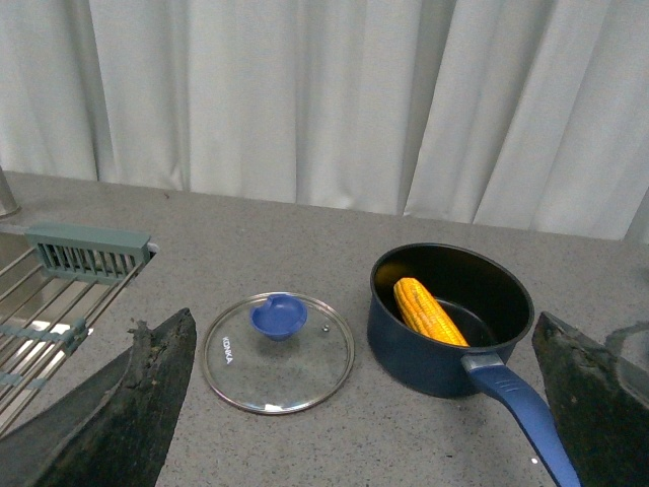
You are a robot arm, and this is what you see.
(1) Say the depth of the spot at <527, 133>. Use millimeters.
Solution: That's 613 mm.
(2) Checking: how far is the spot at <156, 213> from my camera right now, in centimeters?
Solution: 69 cm.
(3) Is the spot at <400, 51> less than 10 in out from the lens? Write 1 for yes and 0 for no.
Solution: 0
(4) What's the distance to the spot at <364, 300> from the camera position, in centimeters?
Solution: 53 cm from the camera.
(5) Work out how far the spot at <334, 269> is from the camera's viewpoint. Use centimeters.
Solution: It's roughly 59 cm from the lens.
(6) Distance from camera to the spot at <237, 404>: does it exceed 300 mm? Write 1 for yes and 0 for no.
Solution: 1
